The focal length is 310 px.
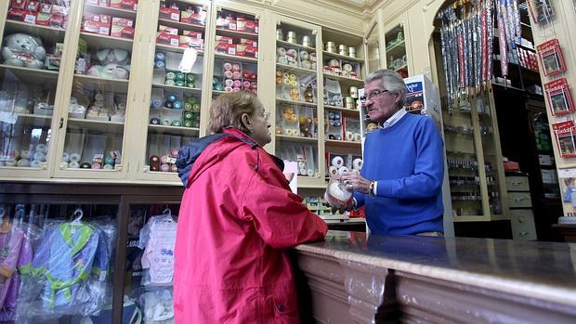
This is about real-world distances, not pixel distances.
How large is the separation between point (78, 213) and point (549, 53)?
310 cm

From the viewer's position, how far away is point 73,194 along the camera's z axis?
2.01 metres

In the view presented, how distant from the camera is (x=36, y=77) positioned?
2.21 metres

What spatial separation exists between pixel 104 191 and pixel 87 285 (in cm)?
61

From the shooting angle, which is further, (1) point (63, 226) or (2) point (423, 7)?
(2) point (423, 7)

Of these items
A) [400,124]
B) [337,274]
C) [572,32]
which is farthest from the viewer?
[572,32]

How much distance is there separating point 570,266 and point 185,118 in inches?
99.6

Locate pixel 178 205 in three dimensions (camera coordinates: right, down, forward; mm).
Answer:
(-831, 332, 2395)

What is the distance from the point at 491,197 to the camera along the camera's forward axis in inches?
107

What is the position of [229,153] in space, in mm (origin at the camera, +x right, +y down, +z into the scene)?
(-164, -23, 872)

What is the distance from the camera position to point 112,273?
6.72 ft

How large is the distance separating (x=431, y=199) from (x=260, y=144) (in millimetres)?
698

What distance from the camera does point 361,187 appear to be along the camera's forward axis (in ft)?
3.83

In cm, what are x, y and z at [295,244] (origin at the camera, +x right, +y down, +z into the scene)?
(2, 20, 77)

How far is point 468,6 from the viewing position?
236 cm

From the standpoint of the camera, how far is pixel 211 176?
84 cm

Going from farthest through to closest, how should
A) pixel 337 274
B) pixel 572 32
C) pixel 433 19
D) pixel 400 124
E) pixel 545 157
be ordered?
pixel 545 157, pixel 433 19, pixel 572 32, pixel 400 124, pixel 337 274

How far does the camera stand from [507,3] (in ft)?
6.70

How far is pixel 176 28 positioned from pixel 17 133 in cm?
140

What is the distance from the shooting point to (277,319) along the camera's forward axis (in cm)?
74

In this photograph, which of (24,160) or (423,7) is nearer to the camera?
(24,160)

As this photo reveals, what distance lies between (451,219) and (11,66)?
10.2ft
